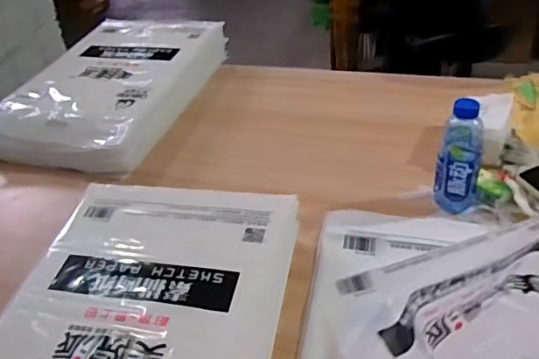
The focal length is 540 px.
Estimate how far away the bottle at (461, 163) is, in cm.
91.0
